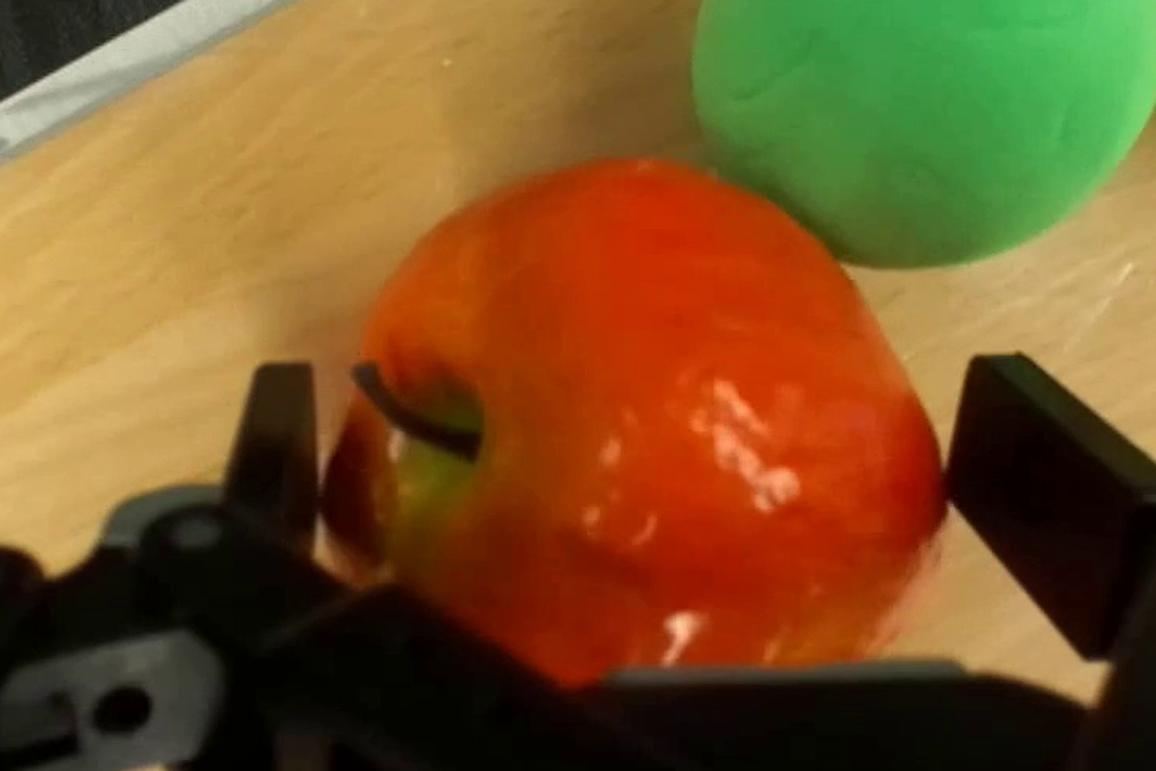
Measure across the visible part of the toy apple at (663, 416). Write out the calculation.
True span ≈ 7.1 cm
Edges: (336, 446), (913, 394)
Span in pixels = sqrt((913 - 336)^2 + (446 - 394)^2) = 579 px
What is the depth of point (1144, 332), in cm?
21.6
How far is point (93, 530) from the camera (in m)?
0.181
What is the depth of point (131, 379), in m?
0.178
